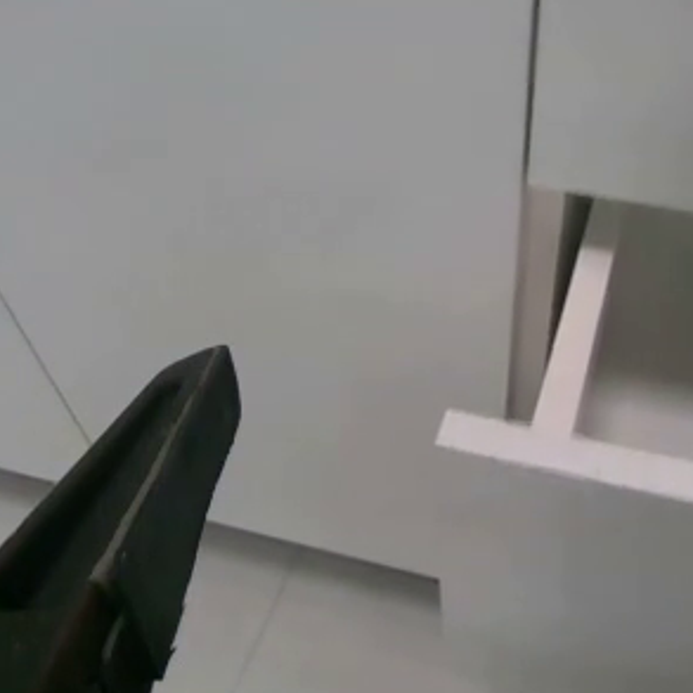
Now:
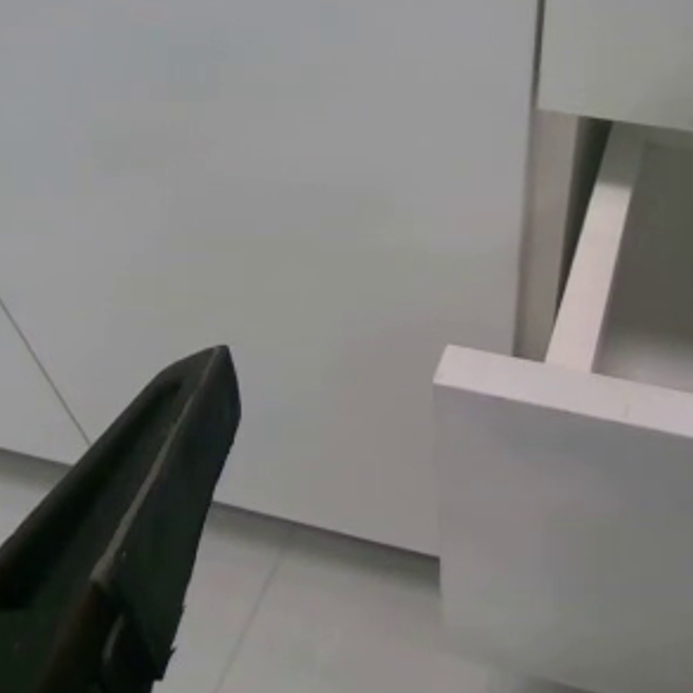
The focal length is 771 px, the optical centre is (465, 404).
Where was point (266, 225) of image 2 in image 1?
[279, 279]
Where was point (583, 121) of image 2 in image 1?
[569, 195]
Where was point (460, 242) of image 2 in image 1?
[458, 296]
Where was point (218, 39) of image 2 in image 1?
[238, 118]
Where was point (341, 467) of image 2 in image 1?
[346, 496]
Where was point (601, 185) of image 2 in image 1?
[586, 249]
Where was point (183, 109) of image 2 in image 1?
[204, 177]
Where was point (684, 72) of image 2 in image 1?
[660, 155]
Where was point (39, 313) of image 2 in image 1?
[62, 352]
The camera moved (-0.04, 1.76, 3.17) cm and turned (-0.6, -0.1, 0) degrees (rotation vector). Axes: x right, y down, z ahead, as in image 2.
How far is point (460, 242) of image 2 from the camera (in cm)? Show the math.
Match in image 1: (458, 296)
Lens distortion: small
With the camera's turn undone = (458, 296) rotated by (0.6, 0.1, 0) degrees = (459, 288)
Disparity in y = 288 - 242 = 46 px
Pixels from centre = 288 - 404 = -116 px
Depth = (focal length * move down - pixels from centre * move ahead) / disparity = (771 * 1.76 - (-116) * 3.17) / 46 = (1356.96 - (-367.72)) / 46 = 1724.68 / 46 = 37.5 cm
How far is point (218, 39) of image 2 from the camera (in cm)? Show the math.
Match in image 1: (238, 118)
Lens distortion: small
With the camera's turn undone = (238, 118) rotated by (0.6, 0.1, 0) degrees = (239, 109)
Disparity in y = 109 - 39 = 70 px
Pixels from centre = 109 - 404 = -295 px
Depth = (focal length * move down - pixels from centre * move ahead) / disparity = (771 * 1.76 - (-295) * 3.17) / 70 = (1356.96 - (-935.15)) / 70 = 2292.11 / 70 = 32.7 cm
